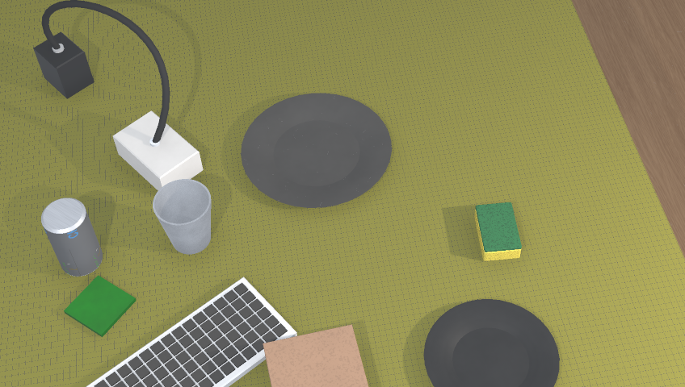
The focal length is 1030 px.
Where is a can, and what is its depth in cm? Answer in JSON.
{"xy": [72, 236], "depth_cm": 150.8}
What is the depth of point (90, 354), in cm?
150.5
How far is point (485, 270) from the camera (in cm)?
157.1
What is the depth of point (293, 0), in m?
1.966
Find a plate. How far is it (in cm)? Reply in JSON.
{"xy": [490, 347], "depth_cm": 148.4}
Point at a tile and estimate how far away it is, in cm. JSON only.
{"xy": [99, 305], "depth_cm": 154.8}
